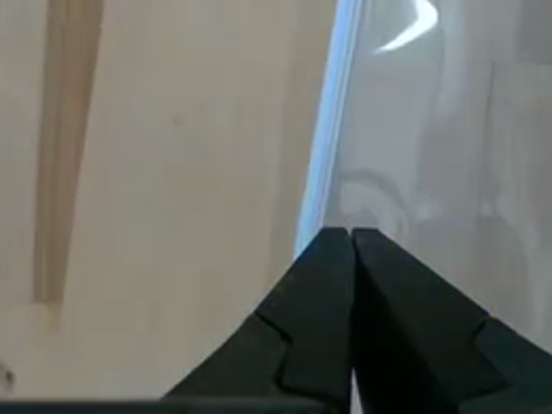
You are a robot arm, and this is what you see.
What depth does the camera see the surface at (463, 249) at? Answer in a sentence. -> Measured from the camera, the surface at (463, 249) is 16.2 centimetres away.
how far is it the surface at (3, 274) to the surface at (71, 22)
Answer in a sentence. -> The distance separating the surface at (3, 274) and the surface at (71, 22) is roughly 6.0 centimetres.
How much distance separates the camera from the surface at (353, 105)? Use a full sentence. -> The distance from the camera to the surface at (353, 105) comes out to 16.2 centimetres.
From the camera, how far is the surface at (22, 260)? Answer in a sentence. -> From the lens, the surface at (22, 260) is about 16.0 centimetres away.
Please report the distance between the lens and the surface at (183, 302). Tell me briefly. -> The surface at (183, 302) sits 16.1 centimetres from the camera.
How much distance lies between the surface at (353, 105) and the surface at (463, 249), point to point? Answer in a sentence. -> The direct distance between the surface at (353, 105) and the surface at (463, 249) works out to 4.3 centimetres.
